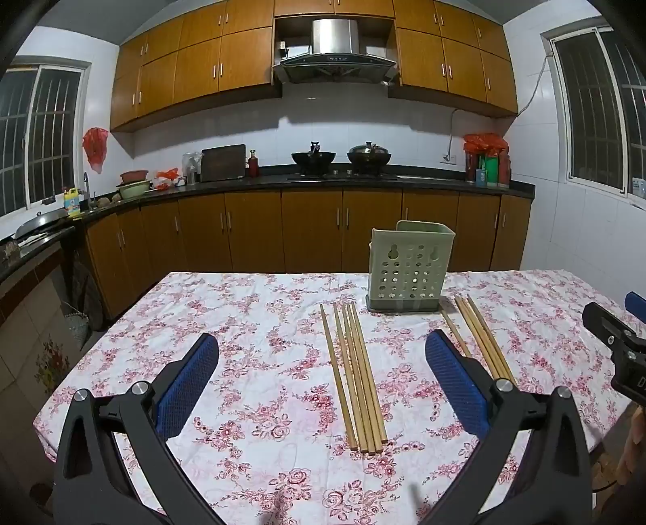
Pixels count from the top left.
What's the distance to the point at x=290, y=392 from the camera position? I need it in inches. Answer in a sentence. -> From the lens, the point at x=290, y=392 is about 10.1 inches away.
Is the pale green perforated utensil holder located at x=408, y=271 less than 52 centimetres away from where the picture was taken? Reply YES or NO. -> YES
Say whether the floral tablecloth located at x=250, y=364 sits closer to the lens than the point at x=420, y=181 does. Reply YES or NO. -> YES
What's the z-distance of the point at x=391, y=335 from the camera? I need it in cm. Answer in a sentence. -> The depth of the point at x=391, y=335 is 35.0 centimetres.
